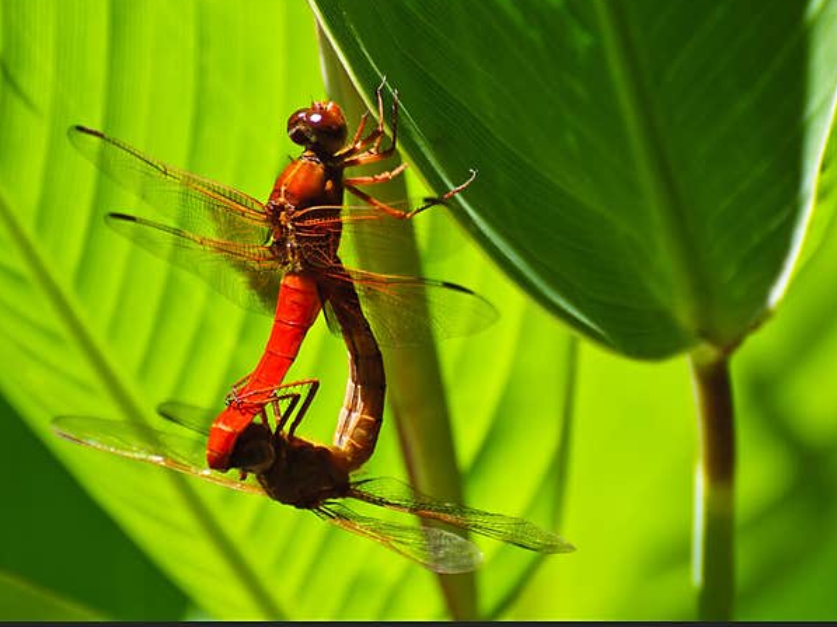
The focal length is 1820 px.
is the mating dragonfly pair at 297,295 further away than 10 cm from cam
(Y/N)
Y
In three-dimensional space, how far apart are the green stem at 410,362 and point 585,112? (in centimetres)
5.0 cm
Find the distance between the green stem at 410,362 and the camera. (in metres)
0.254 m
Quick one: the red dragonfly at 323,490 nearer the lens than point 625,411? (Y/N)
Y
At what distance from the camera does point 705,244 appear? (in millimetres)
229 mm
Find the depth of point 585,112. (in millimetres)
221 mm
